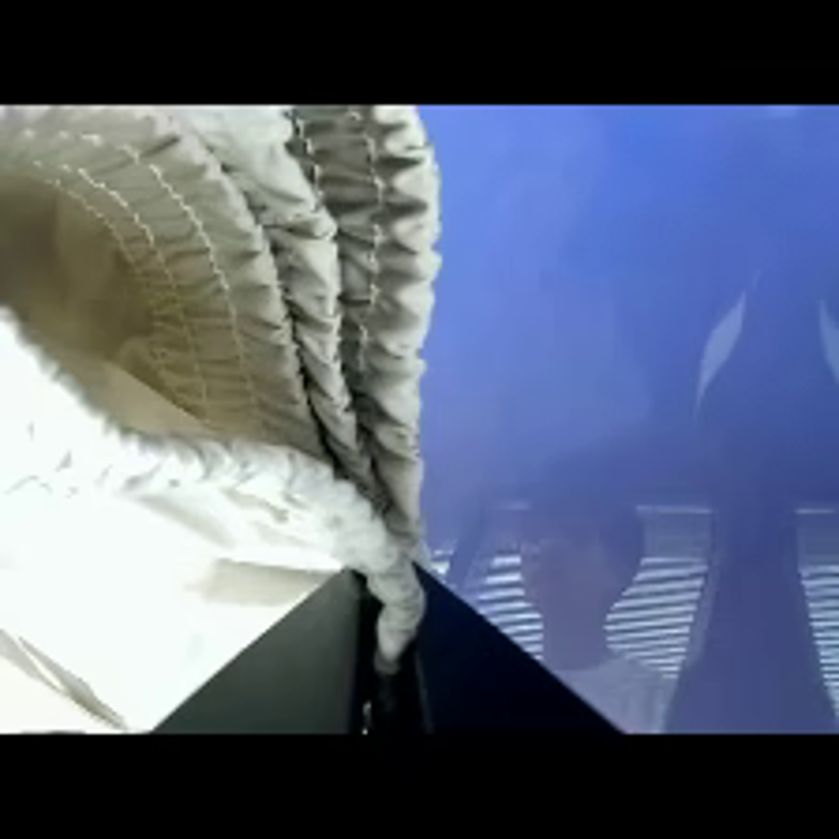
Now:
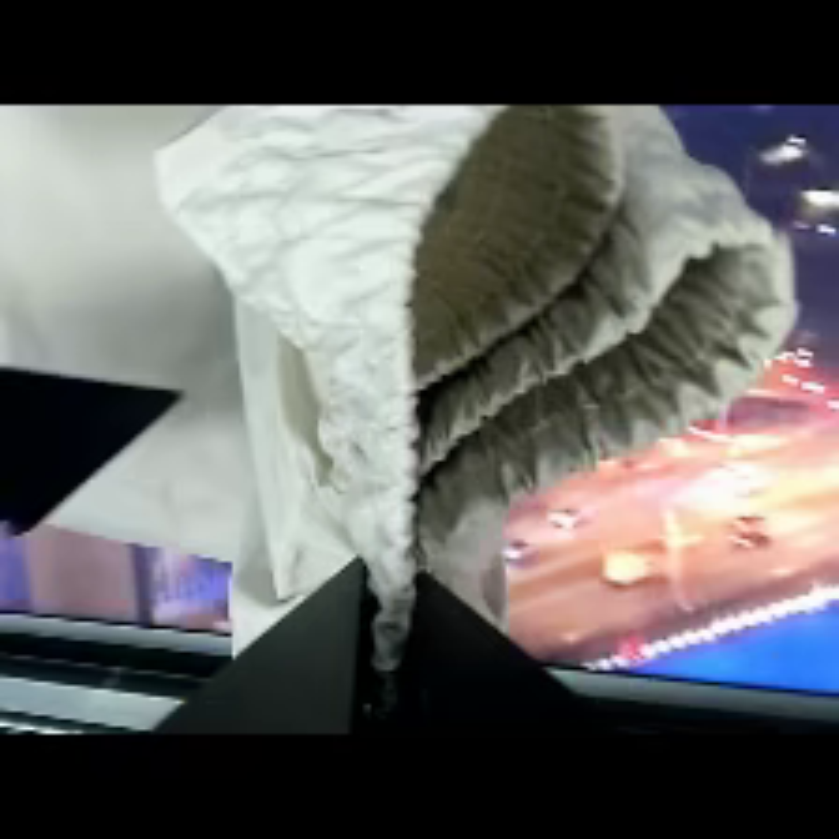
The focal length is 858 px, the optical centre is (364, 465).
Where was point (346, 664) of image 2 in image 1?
on the gripper
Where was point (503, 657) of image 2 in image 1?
on the gripper
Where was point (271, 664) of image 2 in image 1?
on the gripper
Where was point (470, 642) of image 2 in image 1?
on the gripper
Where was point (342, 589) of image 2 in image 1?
on the gripper
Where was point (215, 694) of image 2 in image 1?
on the gripper
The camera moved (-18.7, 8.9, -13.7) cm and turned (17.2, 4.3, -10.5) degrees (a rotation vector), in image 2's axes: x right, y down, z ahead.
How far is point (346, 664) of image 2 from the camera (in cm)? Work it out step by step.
In image 1: it moves with the camera, so can't triangulate
Depth ≈ 11.7 cm
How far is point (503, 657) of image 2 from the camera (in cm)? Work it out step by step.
In image 1: it moves with the camera, so can't triangulate
Depth ≈ 12.1 cm
